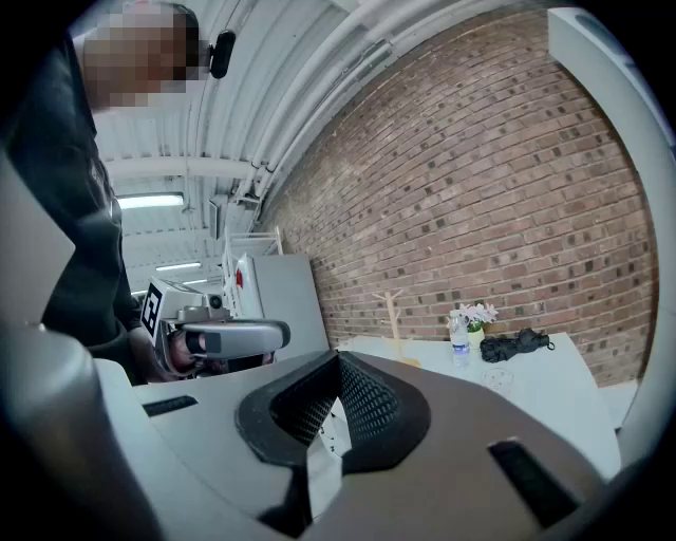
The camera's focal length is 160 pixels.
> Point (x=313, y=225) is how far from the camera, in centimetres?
Roughly 144.0 cm
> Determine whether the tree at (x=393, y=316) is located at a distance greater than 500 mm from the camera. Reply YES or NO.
YES
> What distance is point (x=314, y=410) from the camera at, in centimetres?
Roughly 7.8 cm
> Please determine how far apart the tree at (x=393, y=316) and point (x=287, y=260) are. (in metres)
Roughly 0.987 m
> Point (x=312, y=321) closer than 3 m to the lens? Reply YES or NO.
YES
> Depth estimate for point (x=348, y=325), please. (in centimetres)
Roughly 126.3 cm
